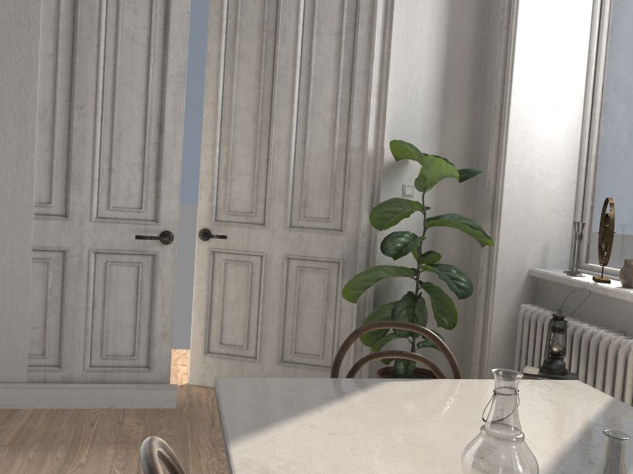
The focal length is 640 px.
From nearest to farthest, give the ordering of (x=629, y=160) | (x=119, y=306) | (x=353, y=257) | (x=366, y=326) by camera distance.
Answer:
(x=366, y=326), (x=629, y=160), (x=119, y=306), (x=353, y=257)

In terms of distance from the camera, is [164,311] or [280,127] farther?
[280,127]

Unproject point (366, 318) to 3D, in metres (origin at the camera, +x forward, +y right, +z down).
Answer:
(3.71, 0.29, 0.47)

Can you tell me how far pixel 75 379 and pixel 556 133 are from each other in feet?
10.1

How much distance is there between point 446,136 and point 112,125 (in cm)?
198

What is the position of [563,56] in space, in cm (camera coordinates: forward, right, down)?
(366, 140, -103)

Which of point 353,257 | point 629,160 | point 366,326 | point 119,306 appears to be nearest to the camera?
point 366,326

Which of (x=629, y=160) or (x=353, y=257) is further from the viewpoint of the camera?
(x=353, y=257)

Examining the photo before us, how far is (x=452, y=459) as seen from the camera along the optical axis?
1292mm

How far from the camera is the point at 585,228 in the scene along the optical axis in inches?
145

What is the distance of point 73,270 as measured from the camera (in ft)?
11.7

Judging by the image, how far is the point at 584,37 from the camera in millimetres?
3674

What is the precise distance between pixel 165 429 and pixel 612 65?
3.13 m

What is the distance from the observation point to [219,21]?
3968mm

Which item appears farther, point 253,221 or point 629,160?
point 253,221

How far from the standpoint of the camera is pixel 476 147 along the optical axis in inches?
157

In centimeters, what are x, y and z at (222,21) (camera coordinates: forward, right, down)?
(396, -59, -135)

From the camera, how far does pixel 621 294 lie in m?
2.95

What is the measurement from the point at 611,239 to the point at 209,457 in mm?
2189

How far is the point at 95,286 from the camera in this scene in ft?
11.8

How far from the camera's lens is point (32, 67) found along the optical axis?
3.40 m

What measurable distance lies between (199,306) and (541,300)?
82.0 inches

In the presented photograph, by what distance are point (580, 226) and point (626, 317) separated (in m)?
0.60
